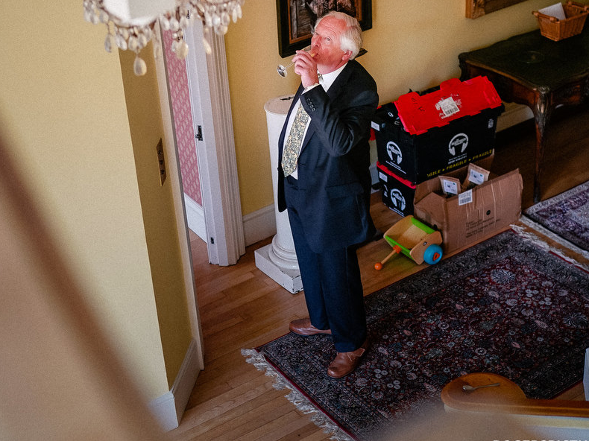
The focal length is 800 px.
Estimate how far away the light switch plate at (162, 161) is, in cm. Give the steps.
Edge pixels: (159, 139), (163, 184)
Real size ~ 17.7 cm
Size in pixels = sqrt((163 - 159)**2 + (184 - 139)**2) = 45 px
Distance from the camera = focal length * real size / size in pixels = 800 * 17.7 / 45 = 314.7 cm
